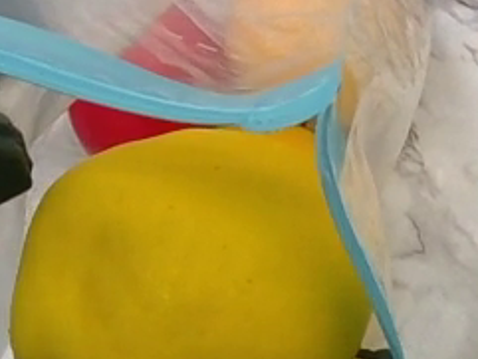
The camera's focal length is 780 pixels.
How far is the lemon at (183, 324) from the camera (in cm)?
14.1
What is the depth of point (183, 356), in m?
0.129
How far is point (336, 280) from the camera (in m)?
0.134
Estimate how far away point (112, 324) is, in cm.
13.1
